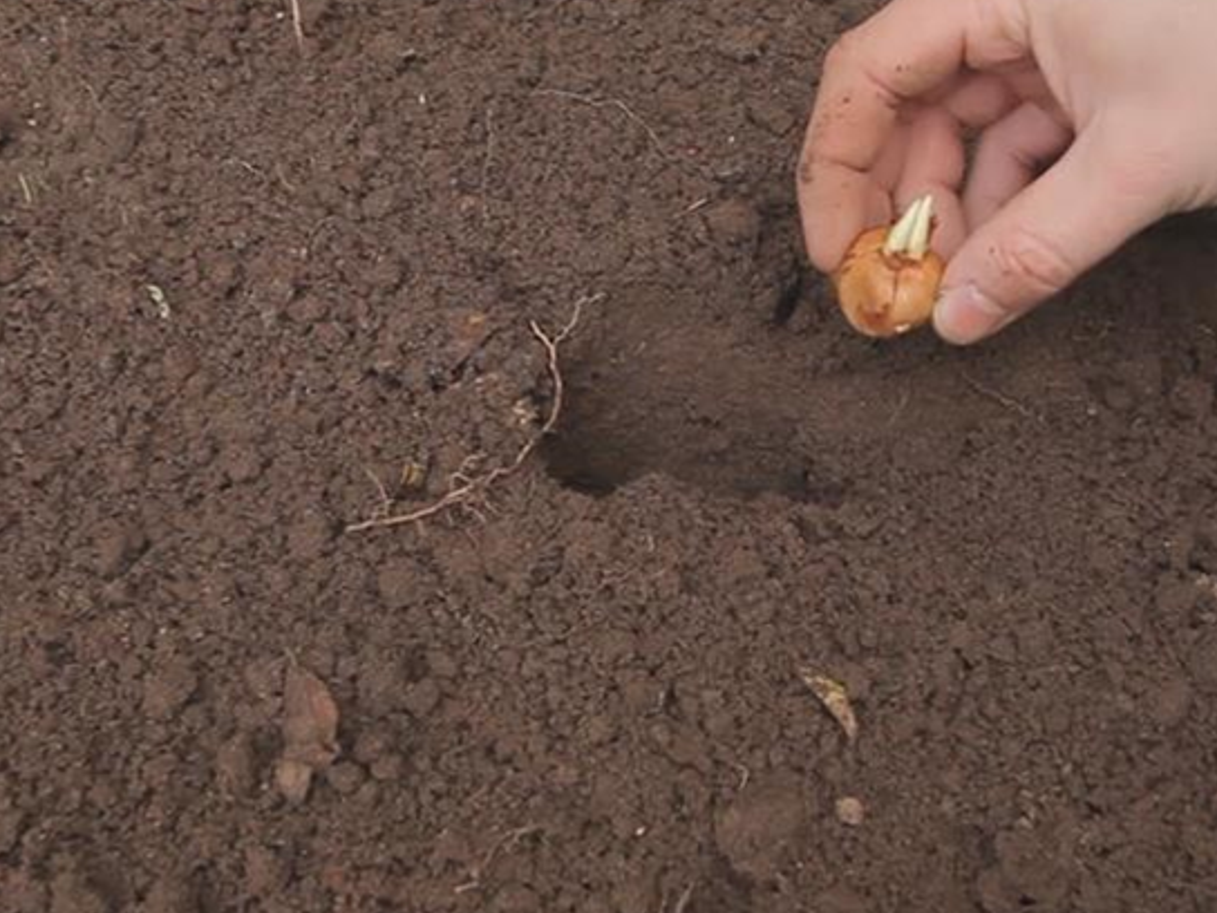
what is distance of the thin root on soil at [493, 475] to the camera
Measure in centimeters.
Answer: 60.9 cm.
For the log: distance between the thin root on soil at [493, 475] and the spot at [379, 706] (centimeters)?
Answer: 6.4 cm.
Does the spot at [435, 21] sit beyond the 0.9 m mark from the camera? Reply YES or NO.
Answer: NO.
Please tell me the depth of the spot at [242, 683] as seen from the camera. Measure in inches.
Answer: 22.7 in.
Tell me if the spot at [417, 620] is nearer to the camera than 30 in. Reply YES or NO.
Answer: YES.
